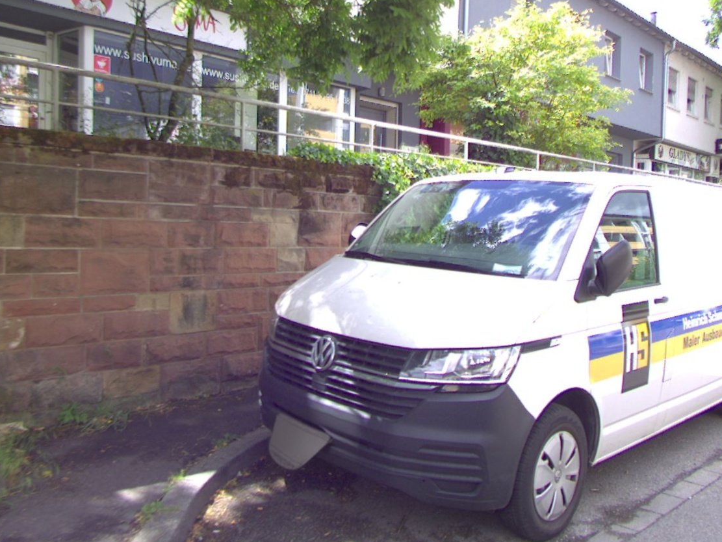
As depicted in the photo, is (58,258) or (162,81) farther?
(162,81)

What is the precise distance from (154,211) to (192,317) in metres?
0.83

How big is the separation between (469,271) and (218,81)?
2.91 meters

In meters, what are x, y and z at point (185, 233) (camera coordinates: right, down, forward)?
(-1.33, -0.28, 4.80)

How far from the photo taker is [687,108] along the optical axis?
2325cm

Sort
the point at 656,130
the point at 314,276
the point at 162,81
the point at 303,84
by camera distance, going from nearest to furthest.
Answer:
1. the point at 314,276
2. the point at 303,84
3. the point at 162,81
4. the point at 656,130

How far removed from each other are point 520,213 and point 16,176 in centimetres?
361

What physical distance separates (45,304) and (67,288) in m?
0.17

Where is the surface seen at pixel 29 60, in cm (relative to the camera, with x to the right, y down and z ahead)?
(-219, -134, 406)

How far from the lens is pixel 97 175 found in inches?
168

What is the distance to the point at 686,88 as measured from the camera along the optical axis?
23150 millimetres

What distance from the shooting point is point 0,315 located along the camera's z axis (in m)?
3.91

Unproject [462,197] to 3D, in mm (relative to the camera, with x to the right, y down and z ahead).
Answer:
(815, -577, 5297)

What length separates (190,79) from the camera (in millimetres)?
5259

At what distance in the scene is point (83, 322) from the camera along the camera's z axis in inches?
168

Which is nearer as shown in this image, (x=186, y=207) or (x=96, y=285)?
(x=96, y=285)

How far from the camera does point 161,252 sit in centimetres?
465

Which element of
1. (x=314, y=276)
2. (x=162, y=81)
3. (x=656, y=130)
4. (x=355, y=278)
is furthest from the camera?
(x=656, y=130)

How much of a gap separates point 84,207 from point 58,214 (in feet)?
0.57

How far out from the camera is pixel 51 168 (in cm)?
405

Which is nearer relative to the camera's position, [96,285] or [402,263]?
[402,263]

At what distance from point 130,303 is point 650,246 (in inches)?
140

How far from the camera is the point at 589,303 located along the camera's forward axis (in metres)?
3.52
